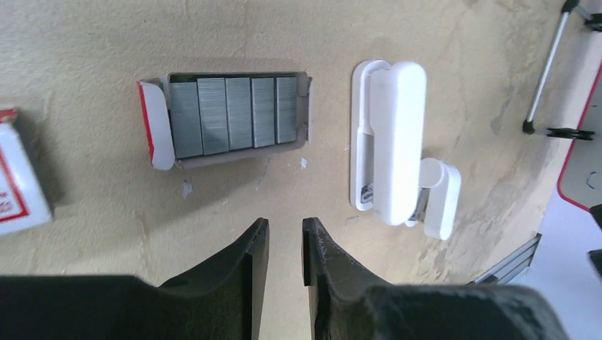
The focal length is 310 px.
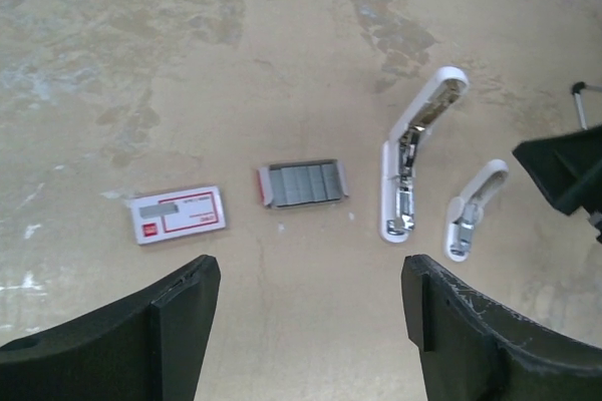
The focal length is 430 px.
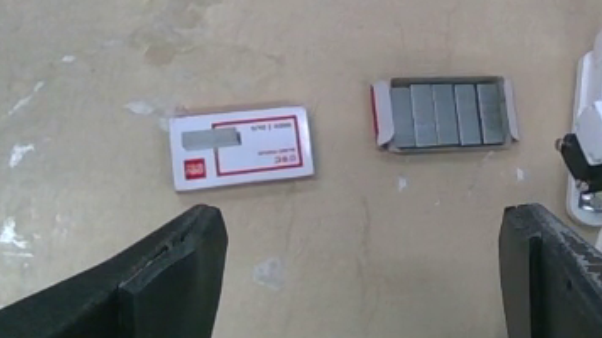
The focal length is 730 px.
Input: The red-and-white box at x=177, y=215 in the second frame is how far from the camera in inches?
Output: Roughly 13.6 in.
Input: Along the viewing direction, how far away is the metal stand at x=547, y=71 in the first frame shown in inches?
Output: About 14.6 in from the camera.
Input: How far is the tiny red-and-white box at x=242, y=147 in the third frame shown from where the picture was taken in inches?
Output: Close to 14.3 in.
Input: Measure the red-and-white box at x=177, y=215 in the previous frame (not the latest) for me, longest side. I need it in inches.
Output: Around 2.7 in long.
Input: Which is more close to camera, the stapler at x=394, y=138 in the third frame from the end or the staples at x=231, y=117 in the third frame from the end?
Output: The staples is closest.
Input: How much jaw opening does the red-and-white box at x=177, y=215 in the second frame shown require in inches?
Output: I'd put it at 1.4 in.
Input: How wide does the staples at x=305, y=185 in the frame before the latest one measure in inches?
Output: Probably around 1.5 in.
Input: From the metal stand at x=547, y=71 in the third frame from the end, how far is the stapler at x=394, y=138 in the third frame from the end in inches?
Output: Around 12.9 in.
